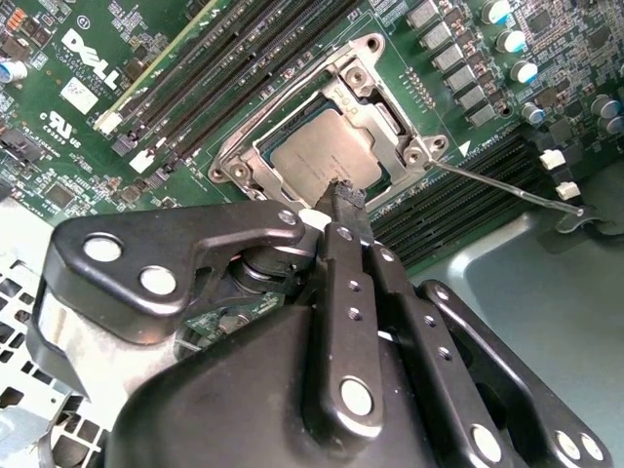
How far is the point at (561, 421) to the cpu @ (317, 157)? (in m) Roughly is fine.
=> Just about 0.13 metres.
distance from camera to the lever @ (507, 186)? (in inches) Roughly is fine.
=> I'd estimate 7 inches.
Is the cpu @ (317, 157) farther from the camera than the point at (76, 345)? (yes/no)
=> yes
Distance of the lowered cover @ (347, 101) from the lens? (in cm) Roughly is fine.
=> It's roughly 17 centimetres from the lens.
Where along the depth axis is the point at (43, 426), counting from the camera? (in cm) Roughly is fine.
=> Somewhere near 17 centimetres.
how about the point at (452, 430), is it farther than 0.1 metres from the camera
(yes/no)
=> no
